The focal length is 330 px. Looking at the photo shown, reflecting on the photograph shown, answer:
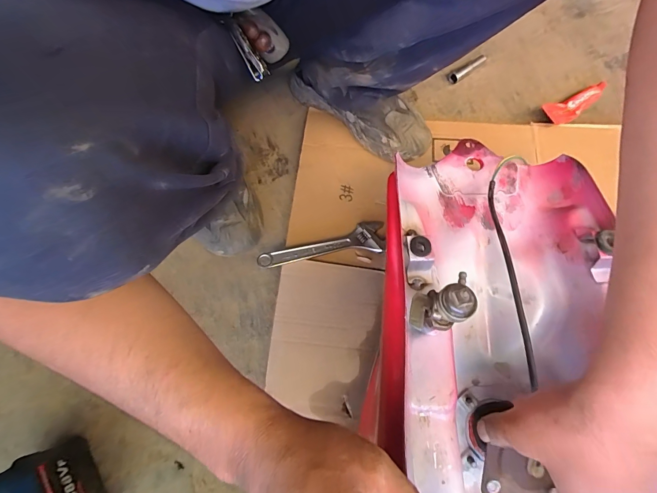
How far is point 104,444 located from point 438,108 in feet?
2.38

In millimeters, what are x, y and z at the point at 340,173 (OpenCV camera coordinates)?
(19, -118, 532)

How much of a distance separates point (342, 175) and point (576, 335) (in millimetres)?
365

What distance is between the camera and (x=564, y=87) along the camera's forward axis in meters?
0.61

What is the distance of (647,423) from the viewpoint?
0.532 ft

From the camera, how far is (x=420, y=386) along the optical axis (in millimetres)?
262

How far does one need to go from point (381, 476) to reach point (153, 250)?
0.18 metres

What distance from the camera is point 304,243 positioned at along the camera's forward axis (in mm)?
480

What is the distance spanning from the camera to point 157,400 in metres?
0.21

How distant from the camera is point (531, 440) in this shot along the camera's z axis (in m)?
0.21

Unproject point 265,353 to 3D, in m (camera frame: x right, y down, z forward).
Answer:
(-0.088, 0.150, 0.457)

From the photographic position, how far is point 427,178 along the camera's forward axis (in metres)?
0.40

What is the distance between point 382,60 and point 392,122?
11.3cm

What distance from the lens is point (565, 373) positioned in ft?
1.05

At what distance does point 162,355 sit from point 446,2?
361mm

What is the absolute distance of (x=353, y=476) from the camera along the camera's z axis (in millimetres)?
187

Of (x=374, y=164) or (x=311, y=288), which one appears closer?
(x=311, y=288)

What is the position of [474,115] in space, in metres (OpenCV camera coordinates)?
(0.263, -0.237, 0.592)

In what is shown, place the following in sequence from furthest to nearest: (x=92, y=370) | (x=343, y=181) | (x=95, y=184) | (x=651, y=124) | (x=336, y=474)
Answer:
(x=343, y=181), (x=92, y=370), (x=336, y=474), (x=651, y=124), (x=95, y=184)

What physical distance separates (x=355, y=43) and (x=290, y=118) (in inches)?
8.32

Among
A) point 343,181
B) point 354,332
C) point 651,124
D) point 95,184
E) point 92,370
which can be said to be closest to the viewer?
point 95,184

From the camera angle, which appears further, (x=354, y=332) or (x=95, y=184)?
(x=354, y=332)

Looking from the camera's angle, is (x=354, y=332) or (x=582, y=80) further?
(x=582, y=80)
